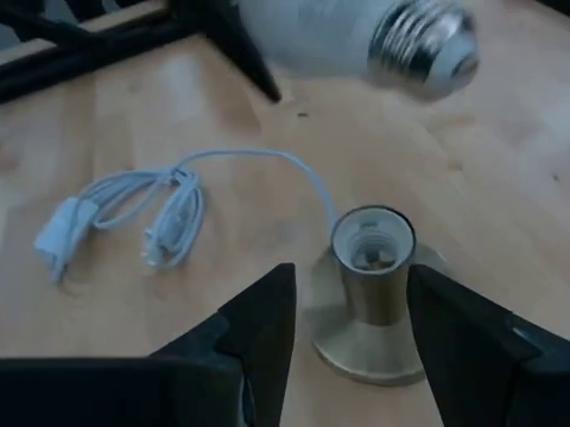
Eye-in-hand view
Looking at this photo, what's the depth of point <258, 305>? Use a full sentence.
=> From the viewpoint of this photo, point <258, 305> is 7.9 cm away.
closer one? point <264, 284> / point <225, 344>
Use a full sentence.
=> In the depth comparison of point <264, 284> and point <225, 344>, the closer one is point <225, 344>.
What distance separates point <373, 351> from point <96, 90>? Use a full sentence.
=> A straight line from point <373, 351> to point <96, 90> would be 46.2 cm long.
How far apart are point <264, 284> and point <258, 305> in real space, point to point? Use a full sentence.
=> A straight line from point <264, 284> to point <258, 305> would be 1.3 cm long.
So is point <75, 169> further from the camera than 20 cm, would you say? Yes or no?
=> Yes
